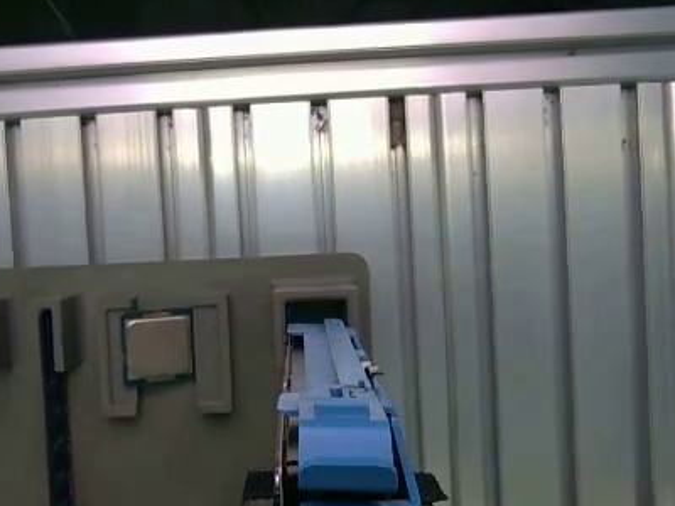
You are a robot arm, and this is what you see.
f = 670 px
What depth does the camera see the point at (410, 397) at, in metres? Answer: It's roughly 0.354 metres from the lens.
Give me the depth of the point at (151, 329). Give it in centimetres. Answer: It's 32.6 centimetres away.
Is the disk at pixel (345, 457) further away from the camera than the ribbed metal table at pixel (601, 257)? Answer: no
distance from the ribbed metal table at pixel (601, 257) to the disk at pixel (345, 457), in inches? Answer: Around 10.8 inches.
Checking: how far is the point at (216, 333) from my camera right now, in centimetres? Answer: Depth: 33.1 centimetres.
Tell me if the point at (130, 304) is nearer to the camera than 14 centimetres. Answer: no
